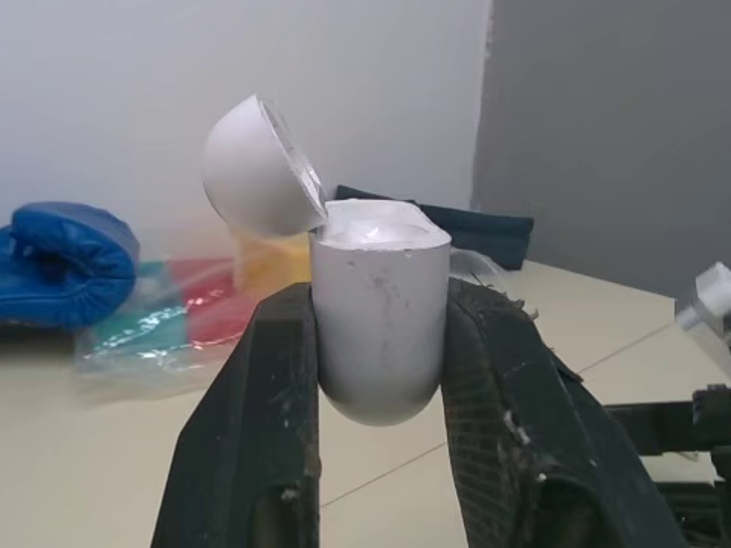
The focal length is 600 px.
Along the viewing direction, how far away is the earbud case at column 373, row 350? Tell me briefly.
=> Approximately 8.4 cm.
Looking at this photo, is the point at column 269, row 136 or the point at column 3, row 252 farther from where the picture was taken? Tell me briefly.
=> The point at column 3, row 252, I'd say.
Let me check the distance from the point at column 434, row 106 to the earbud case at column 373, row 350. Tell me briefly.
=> Around 89.7 cm.
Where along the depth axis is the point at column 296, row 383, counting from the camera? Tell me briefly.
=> Roughly 6.8 cm from the viewpoint.
